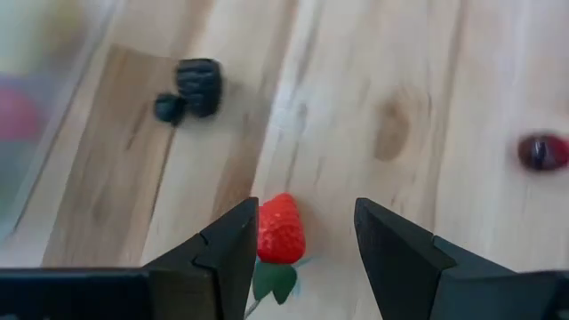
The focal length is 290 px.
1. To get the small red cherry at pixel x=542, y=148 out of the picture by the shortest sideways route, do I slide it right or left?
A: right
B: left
A: right
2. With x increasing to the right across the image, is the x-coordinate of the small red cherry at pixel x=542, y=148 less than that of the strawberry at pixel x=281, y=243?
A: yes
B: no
B: no
